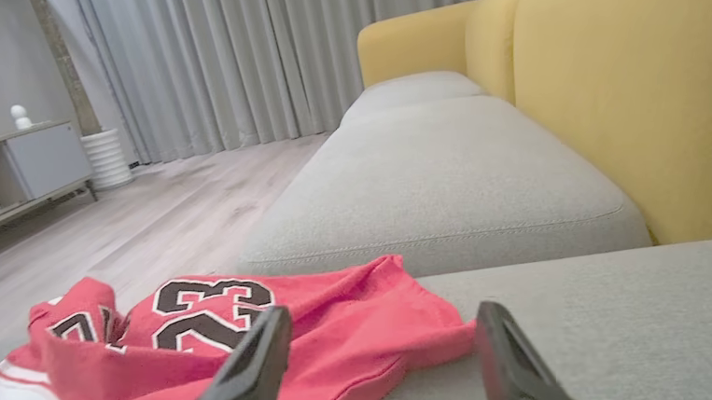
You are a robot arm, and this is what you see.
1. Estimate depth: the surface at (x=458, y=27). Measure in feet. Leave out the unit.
8.5
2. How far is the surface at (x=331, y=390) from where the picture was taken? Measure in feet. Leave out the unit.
0.7
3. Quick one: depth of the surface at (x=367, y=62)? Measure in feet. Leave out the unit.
9.7
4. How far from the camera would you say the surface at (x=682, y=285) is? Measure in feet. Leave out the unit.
1.0
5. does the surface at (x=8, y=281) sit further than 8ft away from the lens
no
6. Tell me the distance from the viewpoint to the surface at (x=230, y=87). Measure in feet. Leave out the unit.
12.2
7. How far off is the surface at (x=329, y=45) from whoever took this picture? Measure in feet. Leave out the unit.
11.7
